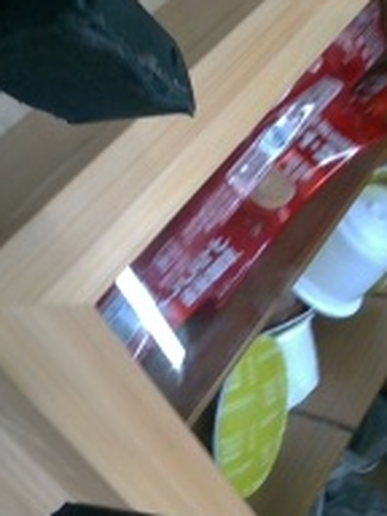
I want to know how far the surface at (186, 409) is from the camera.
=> Measured from the camera, the surface at (186, 409) is 168mm away.
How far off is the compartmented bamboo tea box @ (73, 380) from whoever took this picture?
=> In camera coordinates, the compartmented bamboo tea box @ (73, 380) has a depth of 131mm.
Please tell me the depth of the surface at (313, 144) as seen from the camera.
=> The camera sees the surface at (313, 144) at a depth of 204mm.
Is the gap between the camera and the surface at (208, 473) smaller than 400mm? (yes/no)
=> Yes
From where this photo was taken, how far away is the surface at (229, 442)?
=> The surface at (229, 442) sits 177mm from the camera.
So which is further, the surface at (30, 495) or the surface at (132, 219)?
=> Of the surface at (30, 495) and the surface at (132, 219), the one sitting further away is the surface at (30, 495).
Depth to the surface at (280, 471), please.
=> The distance between the lens and the surface at (280, 471) is 220mm.
